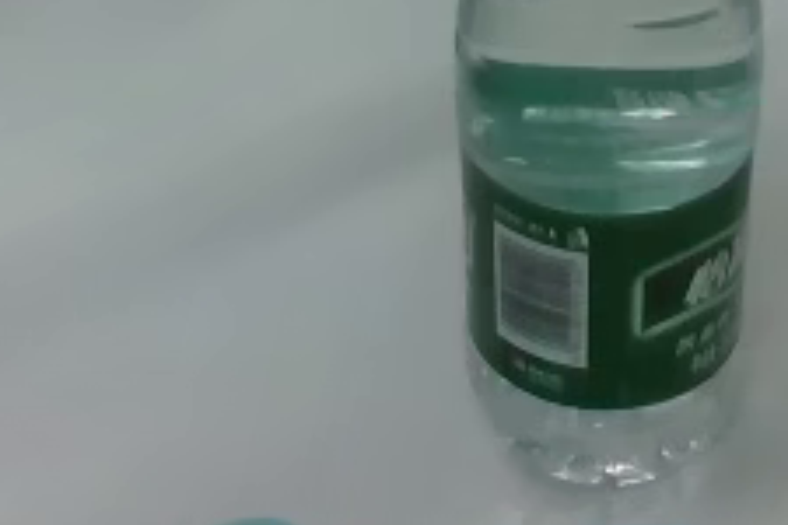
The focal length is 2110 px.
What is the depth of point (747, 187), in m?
0.420
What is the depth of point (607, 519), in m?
0.452
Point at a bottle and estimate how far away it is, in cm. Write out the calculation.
Pixel: (611, 15)
Endpoints: (460, 73), (758, 73)
Apparent size = 758 − 460 = 298 px
Physical size ≈ 5.7 cm
Distance = focal length × physical size ÷ apparent size = 2110 × 5.7 ÷ 298 = 40.4 cm
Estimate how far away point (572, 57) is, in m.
0.396
